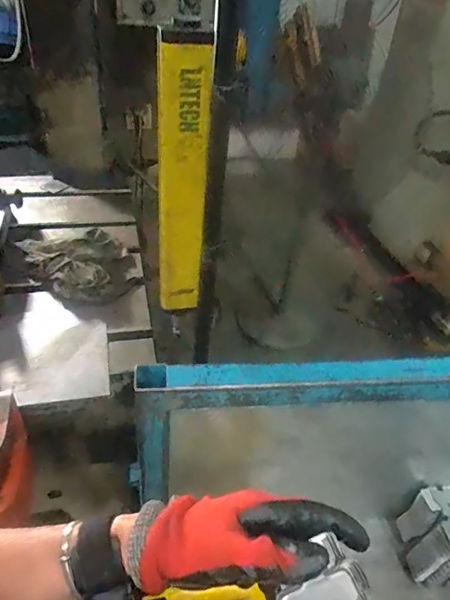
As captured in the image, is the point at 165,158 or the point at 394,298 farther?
the point at 394,298

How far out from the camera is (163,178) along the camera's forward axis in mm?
524

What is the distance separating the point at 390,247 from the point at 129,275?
1.861 metres

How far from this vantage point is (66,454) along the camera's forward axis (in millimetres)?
851

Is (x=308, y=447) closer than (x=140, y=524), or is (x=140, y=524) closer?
(x=140, y=524)

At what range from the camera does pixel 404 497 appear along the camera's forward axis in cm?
75.1

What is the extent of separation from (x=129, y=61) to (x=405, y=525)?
3.801ft

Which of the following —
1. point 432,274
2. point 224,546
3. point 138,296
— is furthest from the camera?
point 432,274

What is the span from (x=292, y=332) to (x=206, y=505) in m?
2.116

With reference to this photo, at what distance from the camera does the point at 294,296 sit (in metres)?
2.416

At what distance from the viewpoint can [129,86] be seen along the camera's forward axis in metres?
1.111

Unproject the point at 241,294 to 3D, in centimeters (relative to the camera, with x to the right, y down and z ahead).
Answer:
(8.9, -2.9, 245.1)

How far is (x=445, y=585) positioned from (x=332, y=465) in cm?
32.4

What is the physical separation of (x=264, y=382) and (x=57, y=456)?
0.527 metres

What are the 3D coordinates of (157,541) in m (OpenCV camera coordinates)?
(-0.046, 0.163, 0.298)

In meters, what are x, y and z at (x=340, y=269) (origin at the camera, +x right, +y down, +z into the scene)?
(0.627, -0.167, 2.411)

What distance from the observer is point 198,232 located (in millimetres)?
582

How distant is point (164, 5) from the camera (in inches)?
41.01

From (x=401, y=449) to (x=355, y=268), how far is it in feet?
6.036

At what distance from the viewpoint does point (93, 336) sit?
2.403 ft

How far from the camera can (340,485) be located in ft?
2.198

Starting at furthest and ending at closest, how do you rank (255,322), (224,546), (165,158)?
(255,322) → (165,158) → (224,546)

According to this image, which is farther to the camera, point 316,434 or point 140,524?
point 316,434
